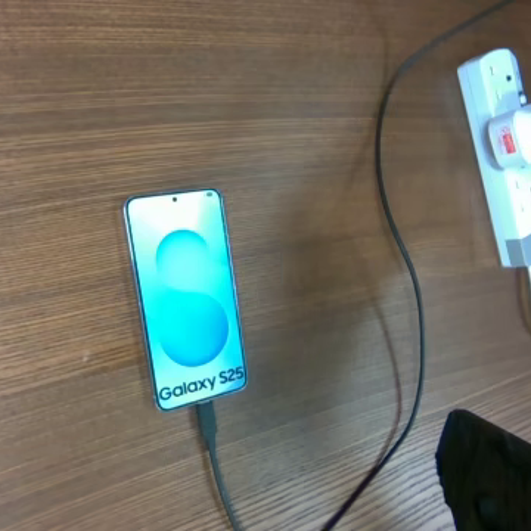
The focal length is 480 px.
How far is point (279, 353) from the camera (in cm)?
37.0
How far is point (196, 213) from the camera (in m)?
0.330
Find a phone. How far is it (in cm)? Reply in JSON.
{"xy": [177, 238], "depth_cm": 32.6}
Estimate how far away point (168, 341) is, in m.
0.324
